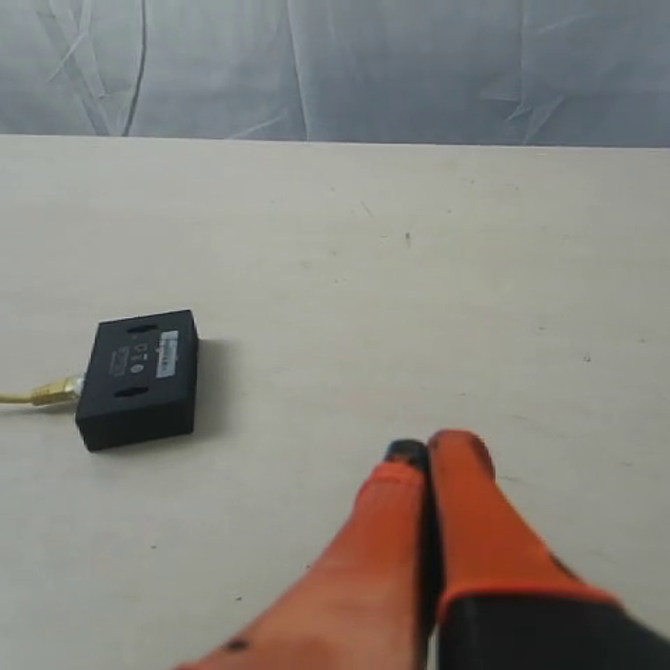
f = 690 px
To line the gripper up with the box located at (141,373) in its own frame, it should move 15.1 cm to the left and 9.2 cm down.
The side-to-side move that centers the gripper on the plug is 20.3 cm to the left.
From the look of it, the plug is 38.5 cm from the camera.
